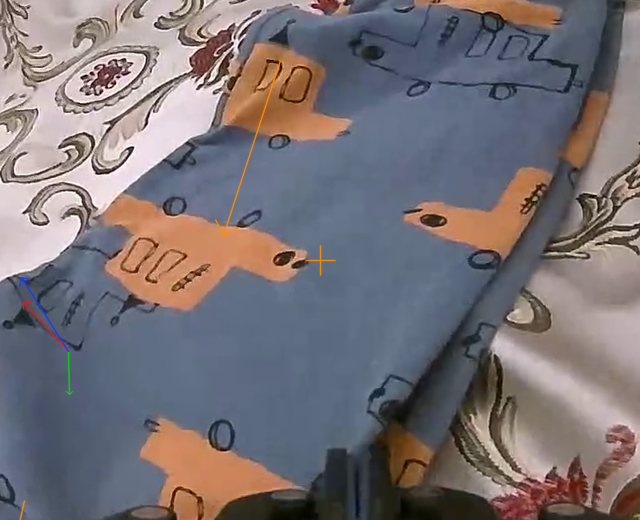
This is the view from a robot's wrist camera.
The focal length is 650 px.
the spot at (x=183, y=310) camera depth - 21.7 centimeters.
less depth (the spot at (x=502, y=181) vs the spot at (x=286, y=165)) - The spot at (x=502, y=181).
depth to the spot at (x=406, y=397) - 16.9 centimeters.
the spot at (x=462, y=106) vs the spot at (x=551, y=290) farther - The spot at (x=462, y=106).
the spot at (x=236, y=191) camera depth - 24.9 centimeters.
